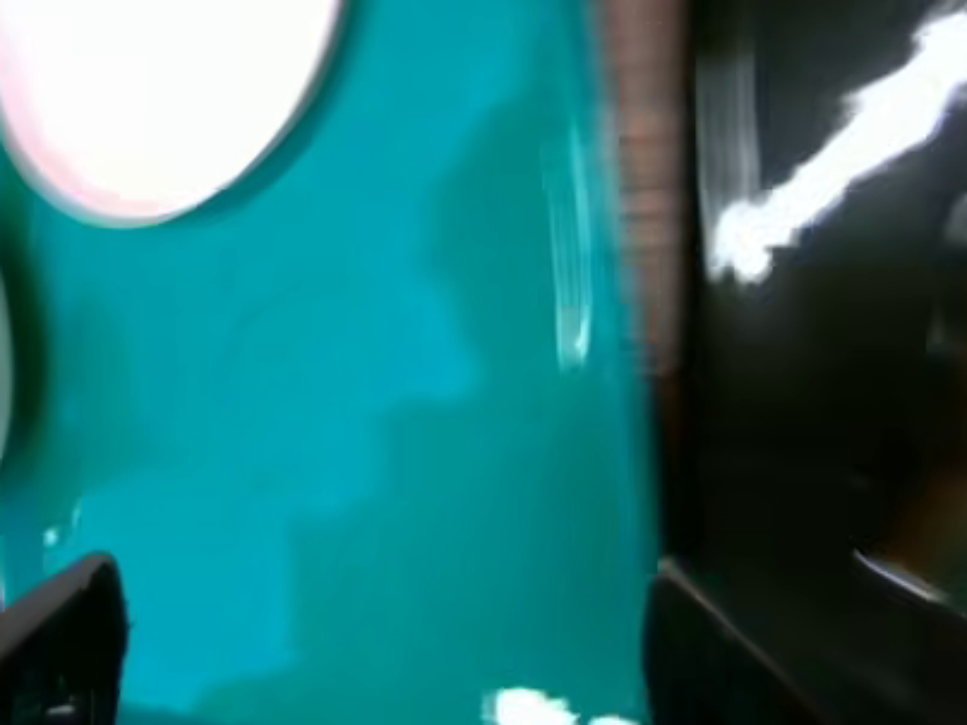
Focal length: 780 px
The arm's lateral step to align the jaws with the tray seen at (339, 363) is 0.7 in left.
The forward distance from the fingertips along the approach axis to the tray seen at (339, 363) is 7.2 in.
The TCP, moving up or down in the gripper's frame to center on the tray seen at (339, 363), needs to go 2.6 in down.
